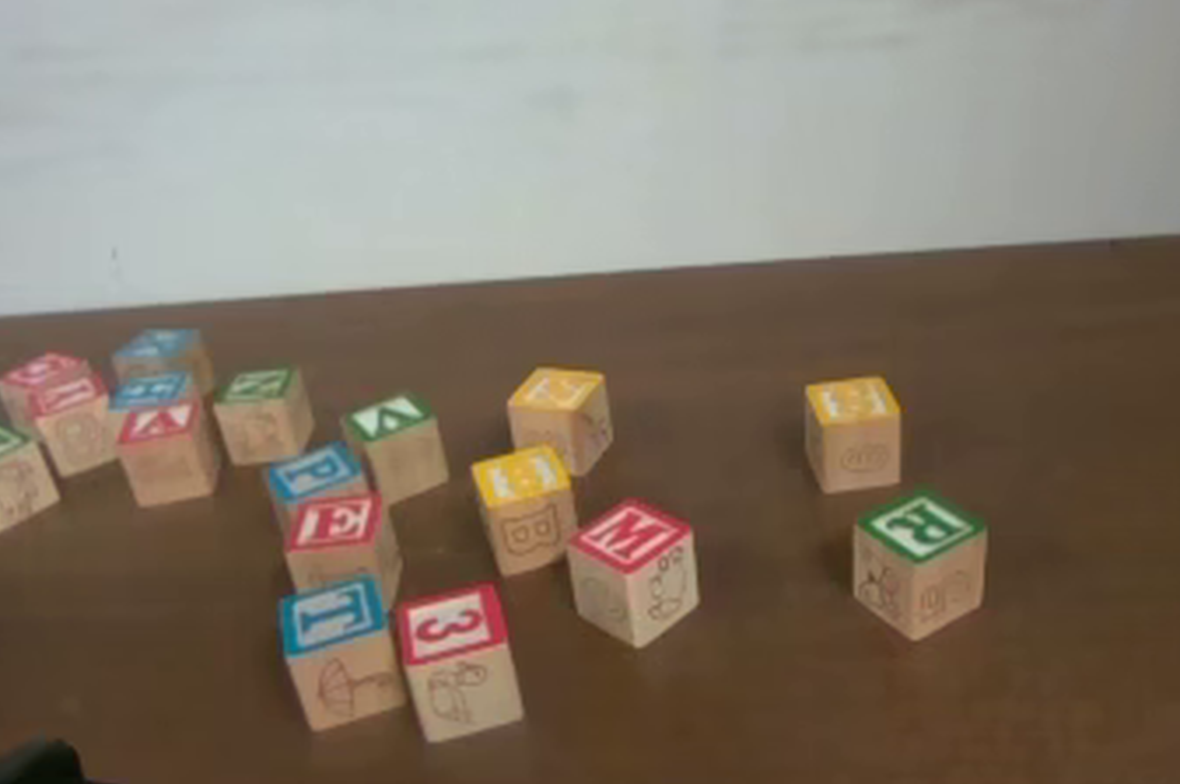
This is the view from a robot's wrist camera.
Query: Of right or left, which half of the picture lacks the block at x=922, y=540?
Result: left
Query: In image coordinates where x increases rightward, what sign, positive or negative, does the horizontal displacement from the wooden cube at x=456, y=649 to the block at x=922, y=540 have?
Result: positive
